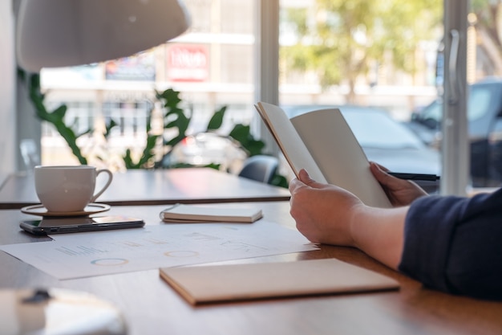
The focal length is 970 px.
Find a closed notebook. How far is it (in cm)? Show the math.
Pixel: (272, 279)
Endpoints: (166, 281), (395, 281)
Size in the image = 395 − 166 = 229 px
Real size ≈ 22.6 cm
Depth = focal length × real size ÷ size in the image = 970 × 22.6 ÷ 229 = 95.7 cm
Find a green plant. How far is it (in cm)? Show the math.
Pixel: (153, 139)
Endpoints: (35, 110), (285, 180)
Size in the image = √((285 − 35)² + (180 − 110)²) = 260 px
Real size ≈ 75.6 cm
Depth = focal length × real size ÷ size in the image = 970 × 75.6 ÷ 260 = 282.0 cm
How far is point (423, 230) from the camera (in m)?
0.959
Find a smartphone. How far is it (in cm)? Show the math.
Pixel: (78, 225)
Endpoints: (21, 226), (143, 222)
Size in the image = √((143 − 21)² + (226 − 222)²) = 122 px
Real size ≈ 15.6 cm
Depth = focal length × real size ÷ size in the image = 970 × 15.6 ÷ 122 = 124.0 cm
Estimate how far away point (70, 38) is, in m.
1.653
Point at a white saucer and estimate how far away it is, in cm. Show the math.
Pixel: (79, 213)
Endpoints: (22, 211), (109, 209)
Size in the image = √((109 − 22)² + (211 − 209)²) = 87 px
Real size ≈ 12.4 cm
Depth = focal length × real size ÷ size in the image = 970 × 12.4 ÷ 87 = 138.3 cm
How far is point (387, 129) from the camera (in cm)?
332.2
